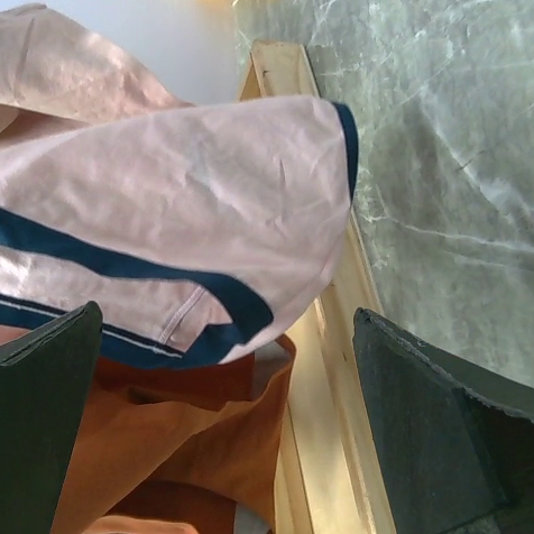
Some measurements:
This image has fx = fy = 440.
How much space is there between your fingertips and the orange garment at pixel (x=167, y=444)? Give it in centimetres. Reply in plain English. The orange garment at pixel (x=167, y=444) is located 11.8 centimetres from the end effector's fingertips.
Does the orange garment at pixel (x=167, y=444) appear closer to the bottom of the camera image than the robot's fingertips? Yes.
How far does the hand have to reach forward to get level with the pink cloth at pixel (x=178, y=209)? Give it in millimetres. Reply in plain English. Along the gripper's pointing direction, the pink cloth at pixel (x=178, y=209) lies ahead of the fingertips by 65 millimetres.
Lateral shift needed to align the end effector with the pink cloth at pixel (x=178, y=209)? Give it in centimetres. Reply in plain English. Laterally, the pink cloth at pixel (x=178, y=209) lies away from the gripper tips by 2.4 centimetres left.
